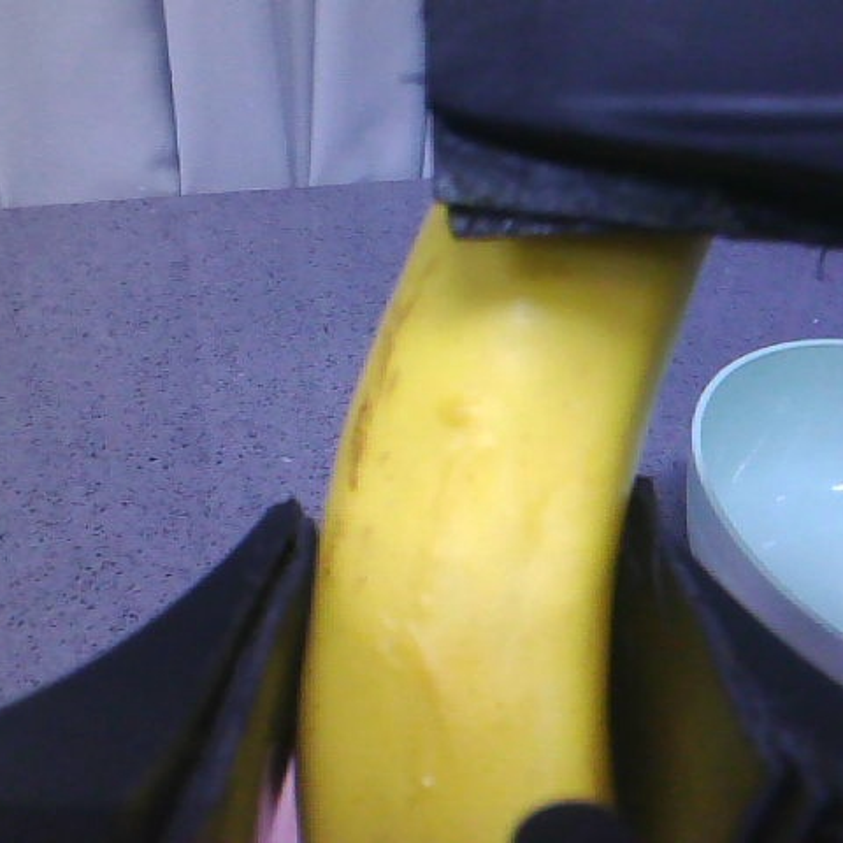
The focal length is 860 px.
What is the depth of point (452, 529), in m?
0.093
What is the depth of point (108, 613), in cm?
35.2
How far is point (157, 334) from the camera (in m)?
0.501
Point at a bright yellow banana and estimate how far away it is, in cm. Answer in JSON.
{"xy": [455, 677], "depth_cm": 9.2}
